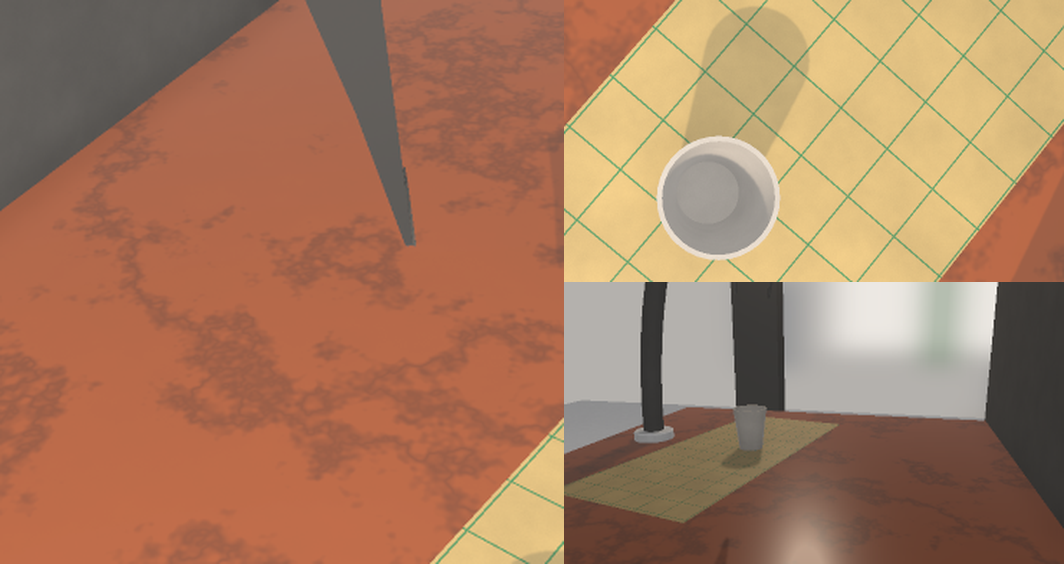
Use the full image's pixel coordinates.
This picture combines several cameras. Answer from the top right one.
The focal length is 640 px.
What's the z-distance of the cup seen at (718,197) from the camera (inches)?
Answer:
~17.7 inches
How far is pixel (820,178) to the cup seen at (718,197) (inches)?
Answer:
~3.0 inches
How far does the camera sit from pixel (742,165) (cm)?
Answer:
~41.3 centimetres
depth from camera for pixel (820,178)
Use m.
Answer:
~0.473 metres
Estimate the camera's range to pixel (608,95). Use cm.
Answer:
~43.9 centimetres
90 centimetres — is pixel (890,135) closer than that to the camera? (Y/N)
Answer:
Y
